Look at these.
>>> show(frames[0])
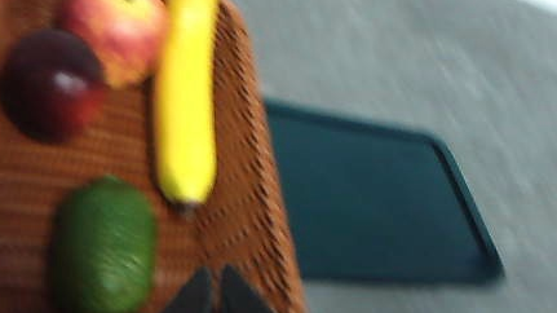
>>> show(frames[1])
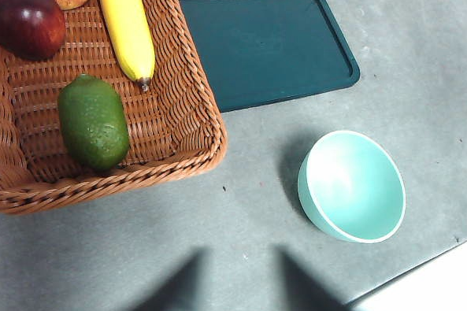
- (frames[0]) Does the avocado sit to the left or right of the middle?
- Left
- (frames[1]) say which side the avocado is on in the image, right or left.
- Left
